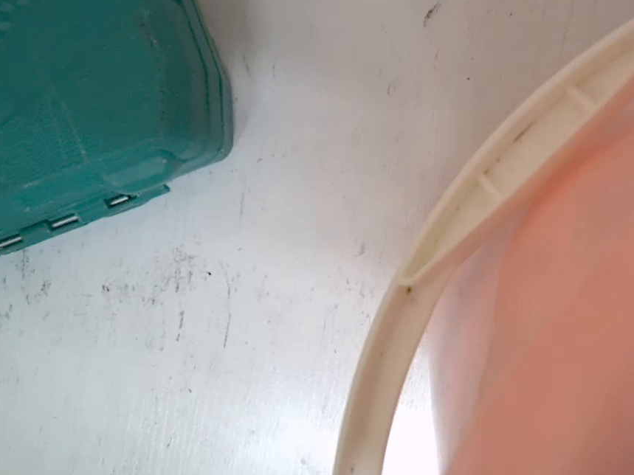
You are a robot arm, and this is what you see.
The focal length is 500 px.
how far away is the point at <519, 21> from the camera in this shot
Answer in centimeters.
Around 21.8cm.
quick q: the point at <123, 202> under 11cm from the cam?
No.
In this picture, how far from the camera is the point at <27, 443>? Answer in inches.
Its depth is about 10.8in.
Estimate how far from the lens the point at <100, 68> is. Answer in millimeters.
The point at <100, 68> sits about 190mm away.
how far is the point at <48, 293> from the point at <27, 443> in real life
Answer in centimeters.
approx 7.1cm
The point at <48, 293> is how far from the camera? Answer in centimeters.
Its depth is about 26.6cm.
